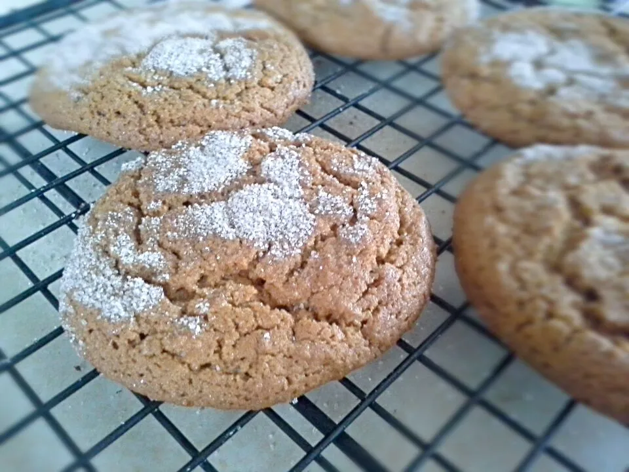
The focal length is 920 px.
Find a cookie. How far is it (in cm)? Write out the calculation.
Pixel: (246, 270)
Edge pixels: (59, 304), (432, 238)
Size in pixels = √((432 - 59)² + (304 - 238)²) = 379 px
Actual size ≈ 7.7 cm
Depth = focal length × actual size / size in pixels = 920 × 7.7 / 379 = 18.7 cm
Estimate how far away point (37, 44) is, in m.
0.253
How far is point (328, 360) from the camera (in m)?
0.181
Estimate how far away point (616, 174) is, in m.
0.196
